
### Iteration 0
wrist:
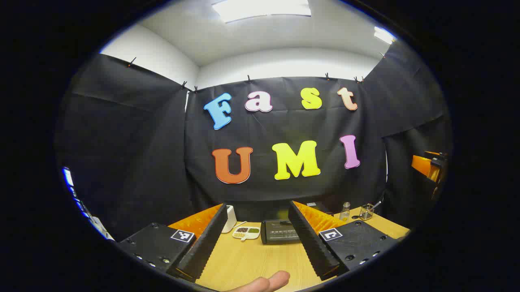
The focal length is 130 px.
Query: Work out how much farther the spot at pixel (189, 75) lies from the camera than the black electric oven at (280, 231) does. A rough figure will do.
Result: 1024 mm.

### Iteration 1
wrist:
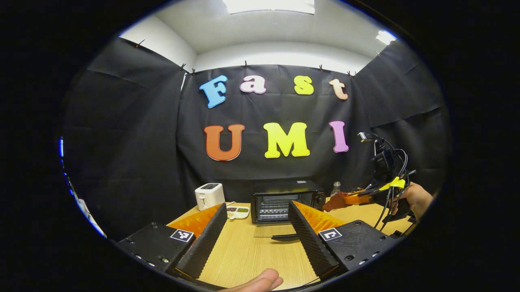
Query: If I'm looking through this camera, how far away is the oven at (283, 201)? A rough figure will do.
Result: 717 mm.
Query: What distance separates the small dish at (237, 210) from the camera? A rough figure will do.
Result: 658 mm.
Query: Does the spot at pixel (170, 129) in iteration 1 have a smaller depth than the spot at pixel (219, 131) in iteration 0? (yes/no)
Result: Yes.

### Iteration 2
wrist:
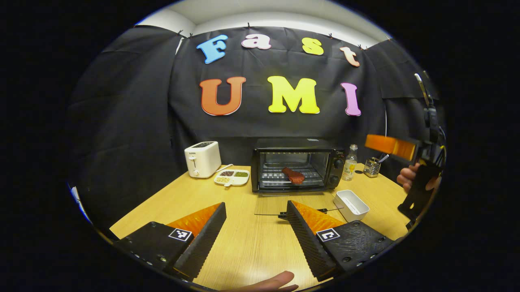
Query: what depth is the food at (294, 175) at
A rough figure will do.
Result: 485 mm.
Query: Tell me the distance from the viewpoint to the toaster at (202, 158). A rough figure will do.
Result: 549 mm.

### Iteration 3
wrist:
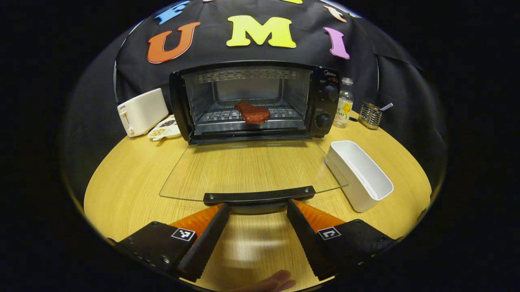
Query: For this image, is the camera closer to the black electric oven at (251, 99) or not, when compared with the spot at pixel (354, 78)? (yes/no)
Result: Yes.

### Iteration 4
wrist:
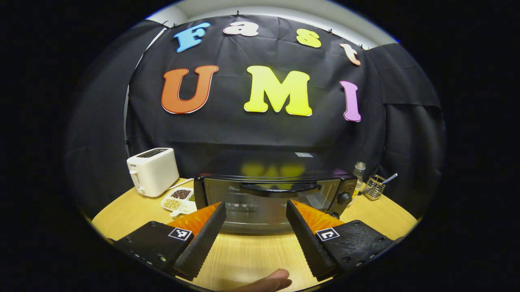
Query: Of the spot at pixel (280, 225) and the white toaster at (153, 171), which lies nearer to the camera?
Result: The spot at pixel (280, 225).
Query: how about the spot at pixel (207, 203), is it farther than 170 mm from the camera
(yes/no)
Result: Yes.
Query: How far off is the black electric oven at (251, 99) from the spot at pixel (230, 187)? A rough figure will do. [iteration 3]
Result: 354 mm.
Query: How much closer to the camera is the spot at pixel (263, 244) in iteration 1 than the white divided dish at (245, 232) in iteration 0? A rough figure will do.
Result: 255 mm.
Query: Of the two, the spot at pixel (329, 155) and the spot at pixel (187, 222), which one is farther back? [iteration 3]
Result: The spot at pixel (329, 155).
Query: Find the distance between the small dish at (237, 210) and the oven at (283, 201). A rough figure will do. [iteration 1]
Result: 286 mm.
